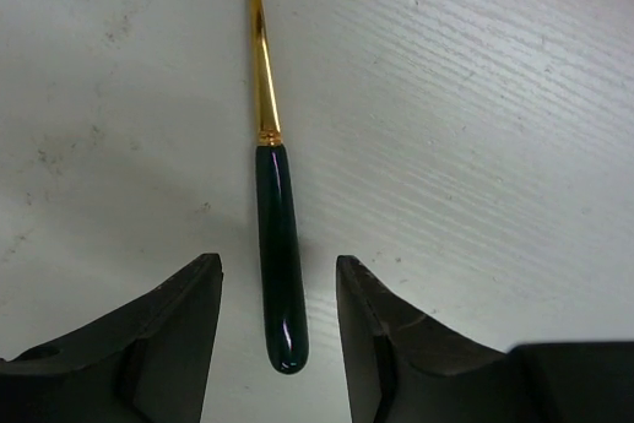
The green handle at (282, 301) width? (Unit: centimetres) Answer: 1.3 centimeters.
Find the distance between the green handle at (282, 301) and the camera. (Unit: centimetres) Answer: 16.5 centimeters.
What is the longest dimension of the green handle at (282, 301)? (Unit: centimetres) Answer: 8.1 centimeters.
